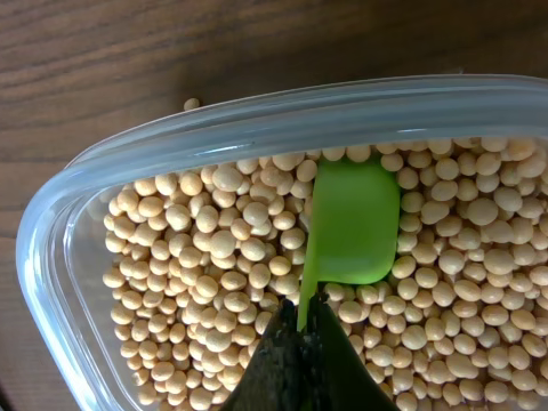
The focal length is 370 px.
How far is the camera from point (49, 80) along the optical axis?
0.163 m

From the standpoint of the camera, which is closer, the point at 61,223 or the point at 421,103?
the point at 421,103

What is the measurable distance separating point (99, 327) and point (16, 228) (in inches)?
4.39

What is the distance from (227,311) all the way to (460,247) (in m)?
0.073

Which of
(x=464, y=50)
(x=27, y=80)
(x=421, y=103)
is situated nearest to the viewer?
(x=421, y=103)

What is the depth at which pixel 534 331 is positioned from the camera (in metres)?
0.106

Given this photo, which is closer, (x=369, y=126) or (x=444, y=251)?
(x=369, y=126)

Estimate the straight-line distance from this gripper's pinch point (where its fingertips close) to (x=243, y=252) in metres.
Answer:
0.028

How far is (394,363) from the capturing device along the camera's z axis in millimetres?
115

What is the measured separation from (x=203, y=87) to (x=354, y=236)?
8.9cm

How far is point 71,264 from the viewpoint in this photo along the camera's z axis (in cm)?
10.9

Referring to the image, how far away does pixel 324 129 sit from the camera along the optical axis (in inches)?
3.03

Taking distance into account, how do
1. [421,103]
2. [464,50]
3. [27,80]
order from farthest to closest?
[27,80] > [464,50] > [421,103]

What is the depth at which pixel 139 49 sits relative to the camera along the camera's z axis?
149mm

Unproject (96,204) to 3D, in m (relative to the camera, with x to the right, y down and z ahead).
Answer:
(-0.049, 0.000, 0.105)

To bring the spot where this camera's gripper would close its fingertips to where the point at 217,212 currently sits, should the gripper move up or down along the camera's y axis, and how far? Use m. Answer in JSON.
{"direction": "up", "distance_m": 0.032}

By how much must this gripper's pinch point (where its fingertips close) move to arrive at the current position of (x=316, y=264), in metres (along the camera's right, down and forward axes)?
(0.008, -0.018, 0.008)

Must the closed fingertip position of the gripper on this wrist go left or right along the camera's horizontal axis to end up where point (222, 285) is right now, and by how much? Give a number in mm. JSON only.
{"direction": "left", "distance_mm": 20}

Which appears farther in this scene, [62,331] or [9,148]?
[9,148]

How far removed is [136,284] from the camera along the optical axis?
0.121 metres

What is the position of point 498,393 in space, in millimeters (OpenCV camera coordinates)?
(69, 58, 110)

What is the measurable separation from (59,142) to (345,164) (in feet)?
0.455

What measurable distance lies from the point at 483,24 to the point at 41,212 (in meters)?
0.146

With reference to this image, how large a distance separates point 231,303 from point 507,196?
0.272 feet

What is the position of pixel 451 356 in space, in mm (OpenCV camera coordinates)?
(55, 47, 112)

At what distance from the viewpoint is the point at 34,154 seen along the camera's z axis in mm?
178

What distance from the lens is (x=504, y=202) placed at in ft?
0.313
